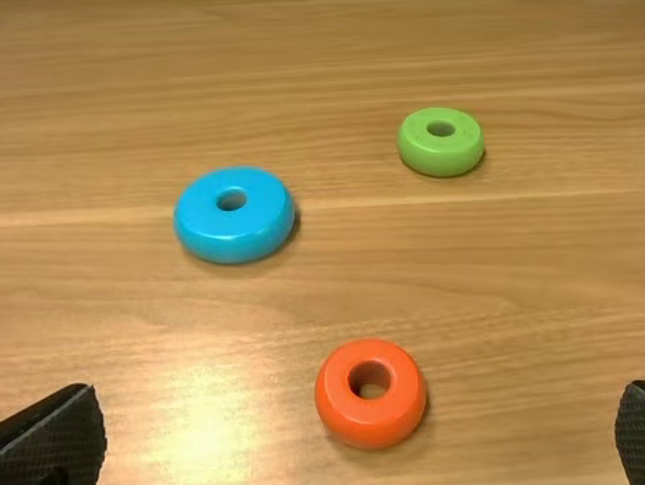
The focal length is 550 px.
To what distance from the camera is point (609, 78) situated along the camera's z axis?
0.39m

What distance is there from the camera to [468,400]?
0.22 m

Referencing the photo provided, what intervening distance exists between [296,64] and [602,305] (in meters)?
0.29

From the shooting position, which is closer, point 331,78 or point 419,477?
point 419,477

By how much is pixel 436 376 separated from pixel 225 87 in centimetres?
27.4

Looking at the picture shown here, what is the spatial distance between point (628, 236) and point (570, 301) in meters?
0.06

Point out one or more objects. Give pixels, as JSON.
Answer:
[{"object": "light blue ring", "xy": [214, 241]}, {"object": "orange ring", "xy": [344, 420]}]

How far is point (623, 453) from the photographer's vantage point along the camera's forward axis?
79mm

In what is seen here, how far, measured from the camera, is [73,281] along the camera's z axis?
281 mm

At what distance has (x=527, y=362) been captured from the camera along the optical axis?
0.767ft

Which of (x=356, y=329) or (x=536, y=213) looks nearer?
(x=356, y=329)

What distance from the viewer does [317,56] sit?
1.426 feet

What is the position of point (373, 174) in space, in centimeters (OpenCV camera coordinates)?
(3.1, -4.2, 32.9)

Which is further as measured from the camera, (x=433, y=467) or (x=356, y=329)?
(x=356, y=329)

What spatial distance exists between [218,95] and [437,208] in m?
0.19

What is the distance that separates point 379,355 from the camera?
0.22 metres

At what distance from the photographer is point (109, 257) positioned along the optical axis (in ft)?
0.96

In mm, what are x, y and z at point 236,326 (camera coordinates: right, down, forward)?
(-39, 39, 257)
